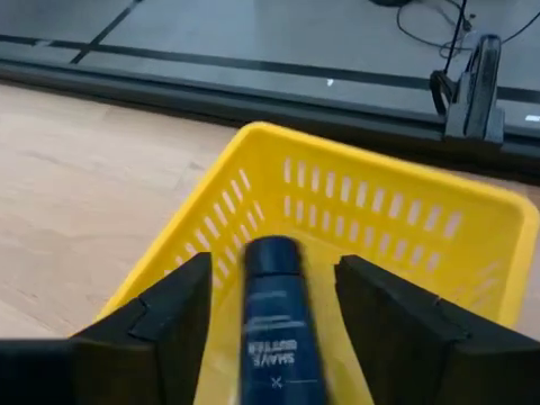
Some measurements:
The side of the image the small dark-blue tube must move toward to reach the yellow tray near column 405, row 214 is the right.
the on-screen vertical direction for getting the yellow tray near column 405, row 214 to the small dark-blue tube is down
